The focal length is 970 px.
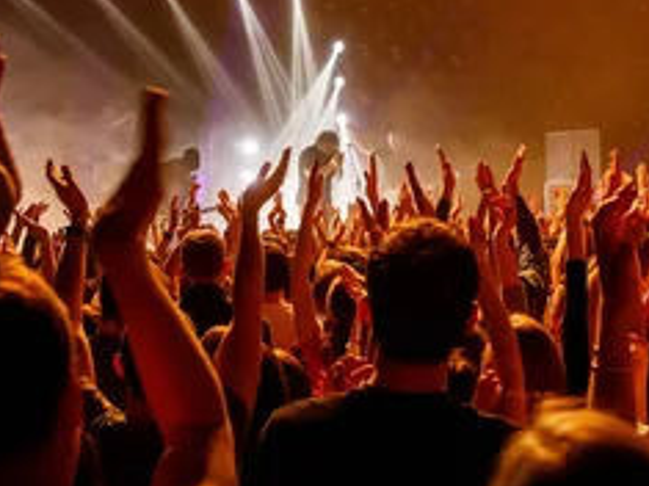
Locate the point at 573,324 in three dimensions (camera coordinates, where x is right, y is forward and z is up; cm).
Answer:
(71, 275, -23)

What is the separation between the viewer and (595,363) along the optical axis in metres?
2.26

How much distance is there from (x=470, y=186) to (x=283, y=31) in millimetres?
5203

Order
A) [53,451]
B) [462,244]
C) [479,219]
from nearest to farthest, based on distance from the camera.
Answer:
[53,451], [462,244], [479,219]

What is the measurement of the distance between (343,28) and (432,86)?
230 cm

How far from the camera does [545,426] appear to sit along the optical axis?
1.17 meters

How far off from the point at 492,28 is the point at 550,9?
4.22 feet

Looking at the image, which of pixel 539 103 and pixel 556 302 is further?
pixel 539 103

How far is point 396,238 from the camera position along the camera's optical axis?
6.45 feet

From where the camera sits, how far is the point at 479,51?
20383 millimetres

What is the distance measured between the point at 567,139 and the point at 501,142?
221 cm

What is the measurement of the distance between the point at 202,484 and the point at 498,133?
65.3ft

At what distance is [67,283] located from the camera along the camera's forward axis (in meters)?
2.45

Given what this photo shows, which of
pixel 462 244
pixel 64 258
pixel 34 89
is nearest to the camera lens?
pixel 462 244

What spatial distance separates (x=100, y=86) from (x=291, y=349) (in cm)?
1502

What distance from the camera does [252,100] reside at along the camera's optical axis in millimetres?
20492

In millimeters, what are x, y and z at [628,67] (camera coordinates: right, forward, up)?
(6410, 19842, 3687)

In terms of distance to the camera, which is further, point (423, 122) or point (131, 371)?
point (423, 122)

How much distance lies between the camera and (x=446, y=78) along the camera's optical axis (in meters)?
20.7

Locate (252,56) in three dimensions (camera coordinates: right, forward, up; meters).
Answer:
(-1.49, 20.26, 3.91)

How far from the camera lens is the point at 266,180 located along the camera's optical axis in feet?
9.24

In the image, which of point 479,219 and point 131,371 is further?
point 479,219

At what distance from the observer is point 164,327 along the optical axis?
1714 mm
